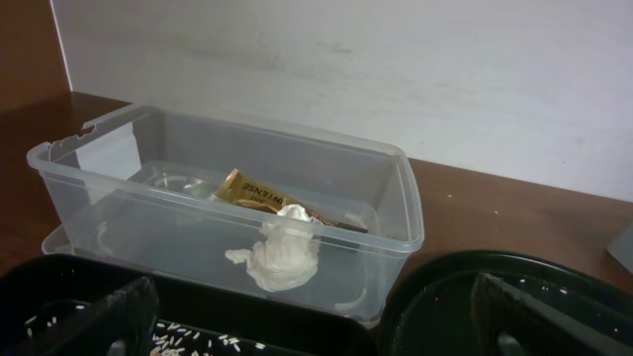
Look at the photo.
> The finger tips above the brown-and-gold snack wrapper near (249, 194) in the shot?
no
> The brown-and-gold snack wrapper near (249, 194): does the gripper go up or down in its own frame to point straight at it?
down
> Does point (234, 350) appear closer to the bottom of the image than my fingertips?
yes
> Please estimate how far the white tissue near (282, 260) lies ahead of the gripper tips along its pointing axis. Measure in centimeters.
14.5 cm
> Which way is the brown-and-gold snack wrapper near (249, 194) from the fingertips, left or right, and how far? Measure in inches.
3.2 in to the left
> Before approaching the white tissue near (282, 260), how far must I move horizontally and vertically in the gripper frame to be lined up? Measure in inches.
1.1 in to the left and 4.3 in down
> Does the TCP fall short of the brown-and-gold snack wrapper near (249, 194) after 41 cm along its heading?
no
